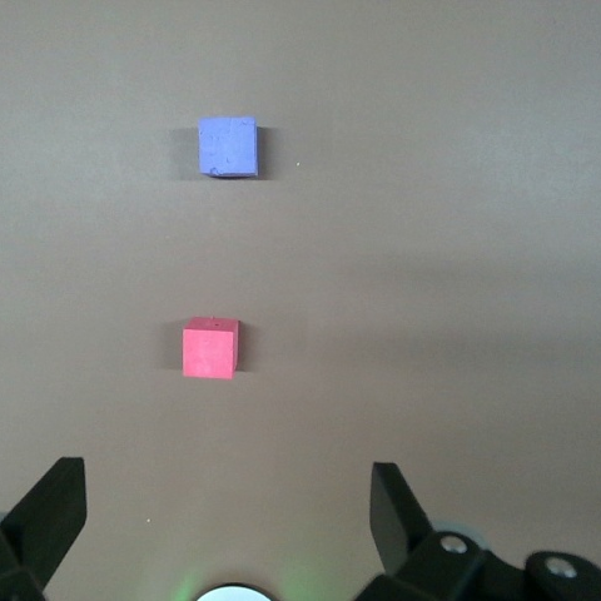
To grasp the purple-blue cube at (228, 138), the gripper must open about 6.1 cm.
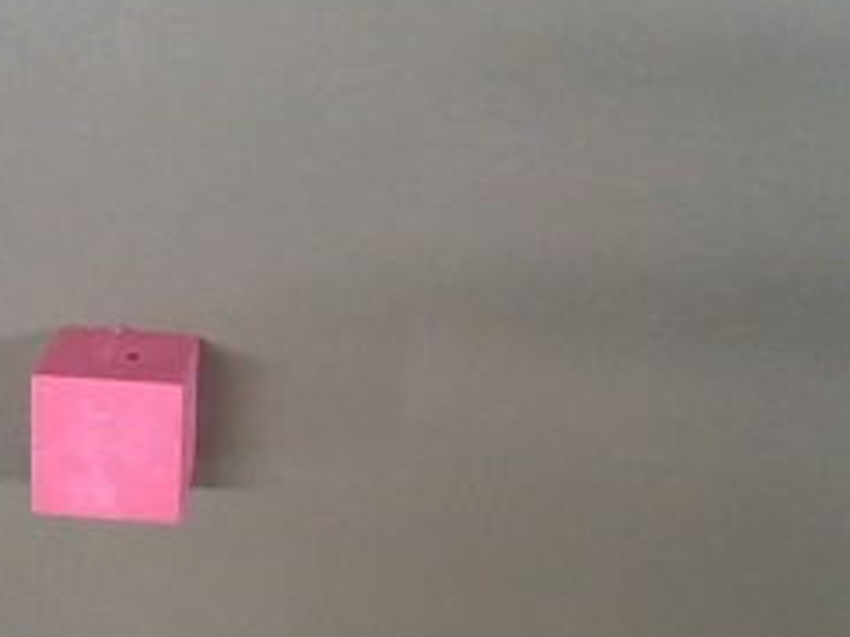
To grasp the red-pink cube at (110, 390), the gripper must open about 6.5 cm.
